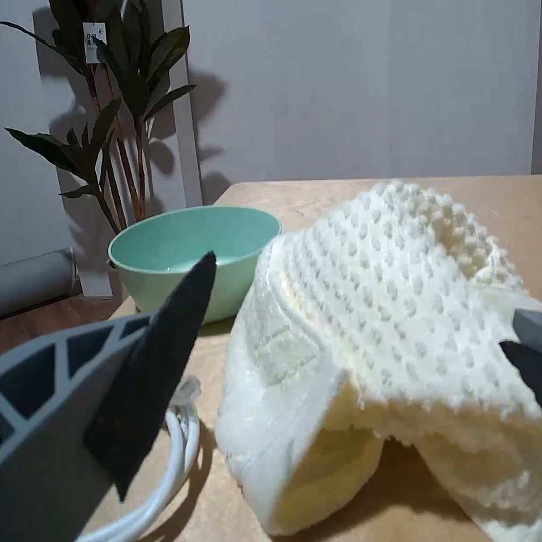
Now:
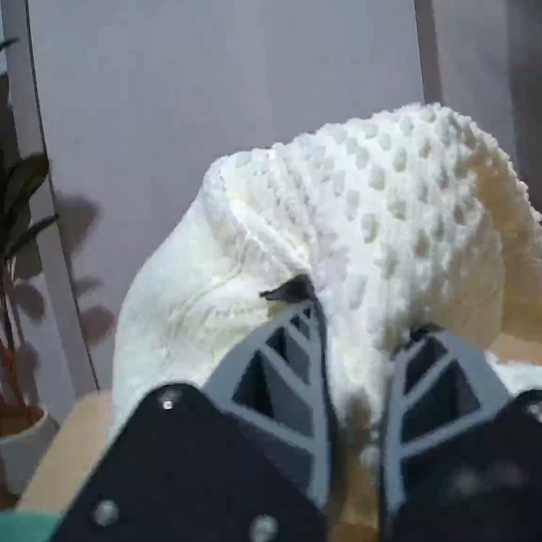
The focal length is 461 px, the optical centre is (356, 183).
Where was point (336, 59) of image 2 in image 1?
out of view
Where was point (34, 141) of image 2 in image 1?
[176, 17]
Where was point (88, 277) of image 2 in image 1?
[211, 146]
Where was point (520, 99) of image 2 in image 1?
out of view
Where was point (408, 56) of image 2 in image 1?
out of view
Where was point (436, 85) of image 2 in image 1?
out of view
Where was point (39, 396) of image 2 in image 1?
hidden
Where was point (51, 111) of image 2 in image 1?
out of view
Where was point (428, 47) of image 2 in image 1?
out of view
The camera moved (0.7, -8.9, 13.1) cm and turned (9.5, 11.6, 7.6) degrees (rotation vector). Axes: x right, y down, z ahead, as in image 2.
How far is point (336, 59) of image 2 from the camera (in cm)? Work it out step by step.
Same point in image 1: out of view, so can't triangulate
Depth by eye ≈ 148.6 cm
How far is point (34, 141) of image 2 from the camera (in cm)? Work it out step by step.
Same point in image 1: (176, 17)
Lens distortion: too large to triangulate
Depth by eye ≈ 139.0 cm
